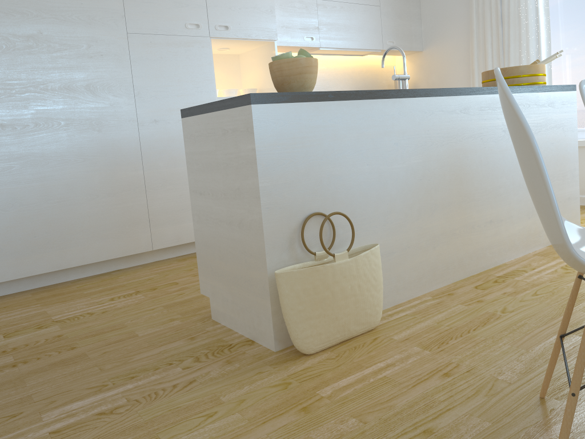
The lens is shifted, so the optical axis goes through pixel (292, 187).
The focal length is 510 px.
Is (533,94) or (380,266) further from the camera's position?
(533,94)

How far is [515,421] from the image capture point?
1.32 metres

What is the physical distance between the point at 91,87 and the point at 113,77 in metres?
0.16

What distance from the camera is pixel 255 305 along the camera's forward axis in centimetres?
195

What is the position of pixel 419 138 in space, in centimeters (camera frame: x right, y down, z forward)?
(58, -22, 231)

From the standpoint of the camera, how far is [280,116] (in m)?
1.86

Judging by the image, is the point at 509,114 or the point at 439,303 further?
the point at 439,303

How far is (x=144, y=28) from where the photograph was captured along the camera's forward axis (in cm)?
337

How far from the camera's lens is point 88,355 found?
200cm

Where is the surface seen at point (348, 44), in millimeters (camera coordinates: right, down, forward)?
(524, -1334, 4709)

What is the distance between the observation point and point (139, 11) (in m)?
3.35

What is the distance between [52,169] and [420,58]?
3844mm

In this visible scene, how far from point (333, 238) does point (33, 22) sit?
2.28 m

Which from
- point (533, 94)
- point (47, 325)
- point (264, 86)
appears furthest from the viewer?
point (264, 86)

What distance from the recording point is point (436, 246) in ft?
7.90

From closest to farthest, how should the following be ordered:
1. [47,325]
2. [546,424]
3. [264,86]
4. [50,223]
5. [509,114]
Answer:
[509,114] < [546,424] < [47,325] < [50,223] < [264,86]

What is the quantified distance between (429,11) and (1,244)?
439 cm

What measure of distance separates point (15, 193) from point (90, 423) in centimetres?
190

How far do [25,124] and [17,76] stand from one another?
278 mm

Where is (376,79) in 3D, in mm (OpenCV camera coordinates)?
(913, -1168, 5479)

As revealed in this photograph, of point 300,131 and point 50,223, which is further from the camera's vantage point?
point 50,223

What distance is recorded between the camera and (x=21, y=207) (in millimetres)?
2971

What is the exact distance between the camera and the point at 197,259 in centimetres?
232
